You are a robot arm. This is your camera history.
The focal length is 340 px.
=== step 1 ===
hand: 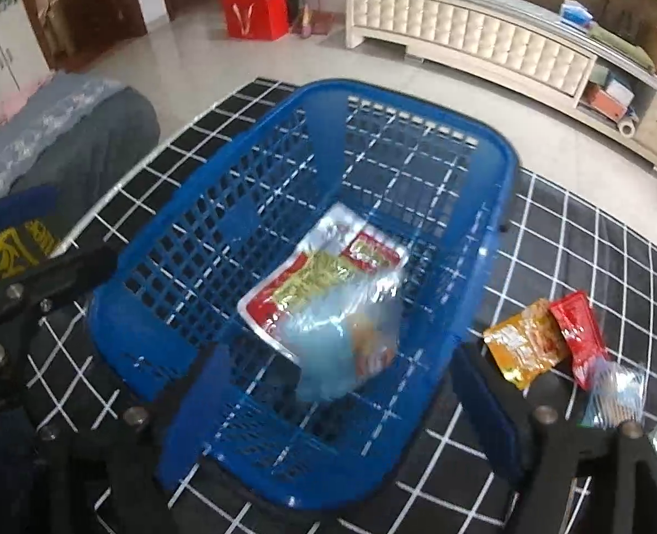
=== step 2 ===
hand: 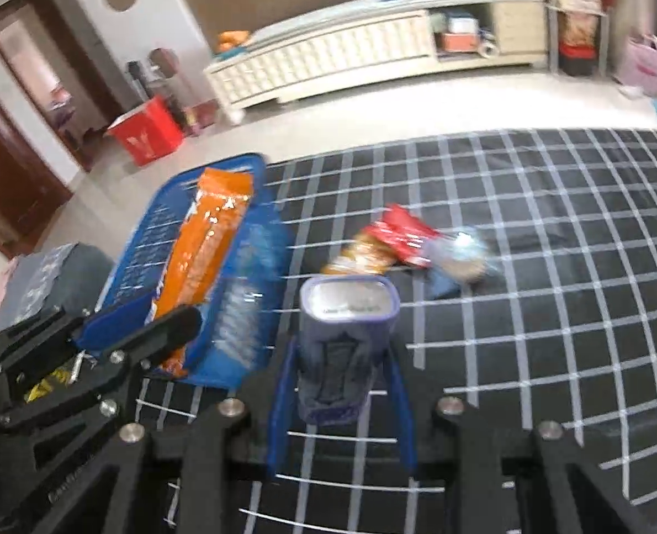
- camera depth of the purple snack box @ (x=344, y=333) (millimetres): 100
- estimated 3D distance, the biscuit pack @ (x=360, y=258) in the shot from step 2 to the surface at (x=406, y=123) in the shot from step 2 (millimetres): 1061
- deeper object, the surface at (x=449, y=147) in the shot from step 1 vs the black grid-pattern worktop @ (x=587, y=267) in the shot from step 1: black grid-pattern worktop @ (x=587, y=267) in the shot from step 1
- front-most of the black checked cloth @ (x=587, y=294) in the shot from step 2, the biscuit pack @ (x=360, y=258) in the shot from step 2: black checked cloth
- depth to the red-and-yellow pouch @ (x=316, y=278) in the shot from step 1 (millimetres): 278
